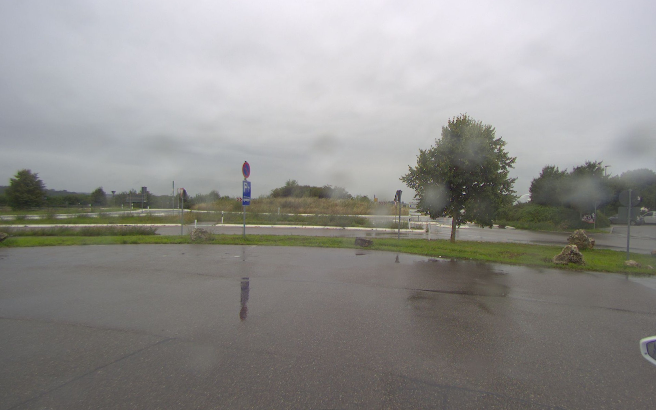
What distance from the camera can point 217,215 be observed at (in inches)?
1333

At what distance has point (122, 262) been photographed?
295 inches

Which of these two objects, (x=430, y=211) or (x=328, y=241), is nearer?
(x=328, y=241)

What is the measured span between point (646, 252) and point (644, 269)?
6170 mm

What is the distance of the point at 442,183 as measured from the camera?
14.9m

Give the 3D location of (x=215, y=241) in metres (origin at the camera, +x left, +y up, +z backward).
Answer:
(3.92, -1.11, -11.44)

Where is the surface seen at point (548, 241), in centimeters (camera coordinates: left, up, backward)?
(-1124, -167, -1737)

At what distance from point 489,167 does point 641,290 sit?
804 cm

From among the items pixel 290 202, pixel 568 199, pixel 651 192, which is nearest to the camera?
pixel 568 199

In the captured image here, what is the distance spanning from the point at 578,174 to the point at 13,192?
66.7m

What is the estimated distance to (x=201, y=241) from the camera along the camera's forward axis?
1122 centimetres

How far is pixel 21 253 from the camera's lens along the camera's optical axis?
8346 mm

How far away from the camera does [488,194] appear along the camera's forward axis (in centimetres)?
1395

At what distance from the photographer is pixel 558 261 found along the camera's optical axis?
9.19 metres

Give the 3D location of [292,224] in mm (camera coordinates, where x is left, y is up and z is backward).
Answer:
(3325, -1449, -29602)

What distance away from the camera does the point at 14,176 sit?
145ft

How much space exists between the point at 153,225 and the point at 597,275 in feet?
80.9

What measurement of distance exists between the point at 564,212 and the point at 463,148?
97.5 ft

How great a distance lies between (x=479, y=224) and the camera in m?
16.3

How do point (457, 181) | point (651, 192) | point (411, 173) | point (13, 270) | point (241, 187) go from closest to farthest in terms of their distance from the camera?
point (13, 270)
point (241, 187)
point (457, 181)
point (411, 173)
point (651, 192)

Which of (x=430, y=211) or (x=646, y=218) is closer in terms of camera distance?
(x=430, y=211)

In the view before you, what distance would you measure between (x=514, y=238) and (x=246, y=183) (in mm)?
15232
